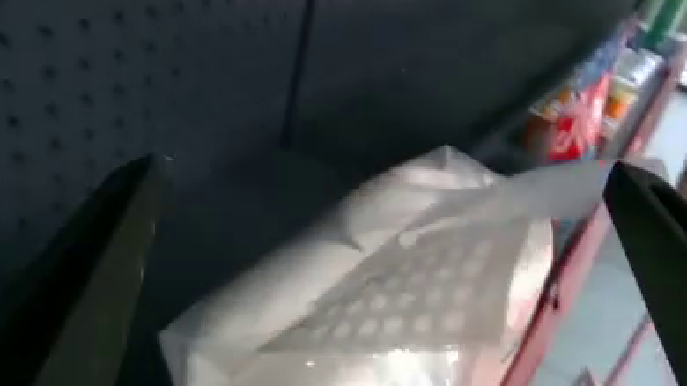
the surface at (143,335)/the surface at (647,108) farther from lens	surface at (647,108)
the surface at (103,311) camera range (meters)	0.093
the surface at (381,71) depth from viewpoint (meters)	0.728
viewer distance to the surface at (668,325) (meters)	0.099
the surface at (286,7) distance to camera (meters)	0.522
